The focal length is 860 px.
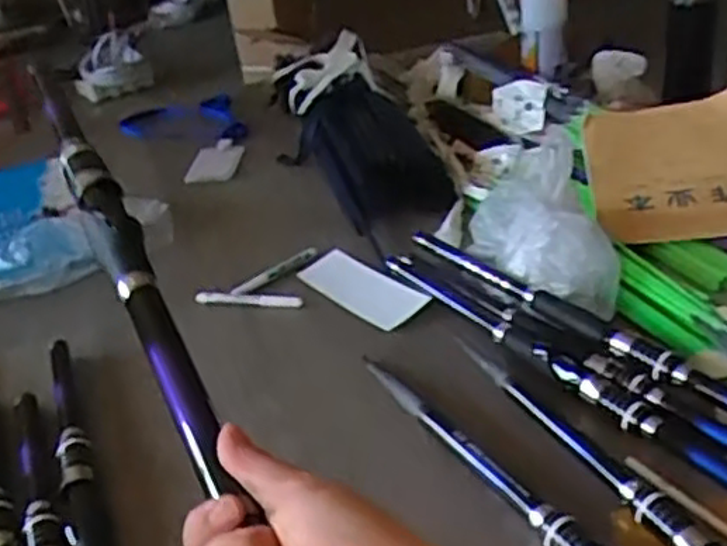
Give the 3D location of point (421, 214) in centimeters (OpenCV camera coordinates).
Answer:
(7.2, -7.3, 107.5)

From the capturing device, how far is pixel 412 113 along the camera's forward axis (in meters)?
1.38

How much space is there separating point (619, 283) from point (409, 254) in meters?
0.24

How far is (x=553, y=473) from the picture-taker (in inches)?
27.07

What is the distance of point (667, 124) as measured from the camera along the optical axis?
1043 mm

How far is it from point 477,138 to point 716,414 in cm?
64.4

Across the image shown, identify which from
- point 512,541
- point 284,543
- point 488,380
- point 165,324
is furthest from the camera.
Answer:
point 488,380

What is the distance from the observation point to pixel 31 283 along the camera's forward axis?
3.292 ft

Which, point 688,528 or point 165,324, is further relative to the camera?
point 688,528

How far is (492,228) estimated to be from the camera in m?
0.92

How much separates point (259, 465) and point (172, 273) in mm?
718

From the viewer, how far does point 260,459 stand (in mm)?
348

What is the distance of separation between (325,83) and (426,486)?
77.5 cm

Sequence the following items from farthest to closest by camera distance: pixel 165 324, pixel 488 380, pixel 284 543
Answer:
pixel 488 380
pixel 165 324
pixel 284 543

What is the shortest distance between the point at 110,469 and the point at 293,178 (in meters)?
0.60

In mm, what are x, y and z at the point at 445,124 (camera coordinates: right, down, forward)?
(123, -224, 1296)

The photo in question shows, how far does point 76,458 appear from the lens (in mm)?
732

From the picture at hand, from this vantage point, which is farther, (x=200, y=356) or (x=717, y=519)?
(x=200, y=356)

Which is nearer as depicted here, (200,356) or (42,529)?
(42,529)

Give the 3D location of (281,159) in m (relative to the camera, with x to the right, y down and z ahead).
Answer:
(-0.122, -0.170, 1.297)

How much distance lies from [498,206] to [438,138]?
0.37 metres

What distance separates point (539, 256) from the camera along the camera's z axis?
2.774 ft

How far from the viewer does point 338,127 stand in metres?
1.21
